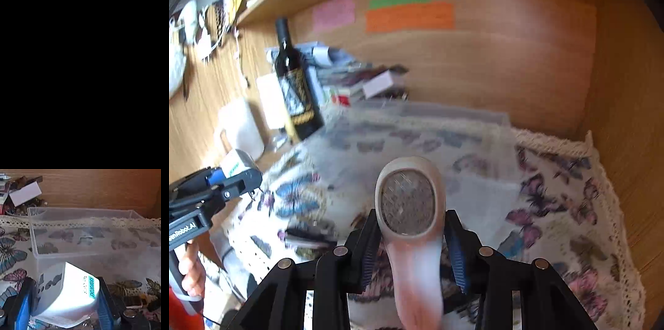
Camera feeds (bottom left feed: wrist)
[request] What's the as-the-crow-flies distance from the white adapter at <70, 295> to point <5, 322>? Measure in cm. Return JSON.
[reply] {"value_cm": 3.8}
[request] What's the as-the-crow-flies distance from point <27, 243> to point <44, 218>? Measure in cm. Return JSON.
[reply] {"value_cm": 7.5}
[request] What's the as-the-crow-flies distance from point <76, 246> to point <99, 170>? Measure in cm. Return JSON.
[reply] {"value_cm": 25.2}
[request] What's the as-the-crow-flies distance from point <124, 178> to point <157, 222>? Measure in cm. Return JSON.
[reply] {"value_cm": 18.3}
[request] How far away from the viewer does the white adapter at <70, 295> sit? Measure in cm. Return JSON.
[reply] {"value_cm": 8.9}
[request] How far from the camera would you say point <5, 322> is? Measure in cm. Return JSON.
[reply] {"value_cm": 7.2}
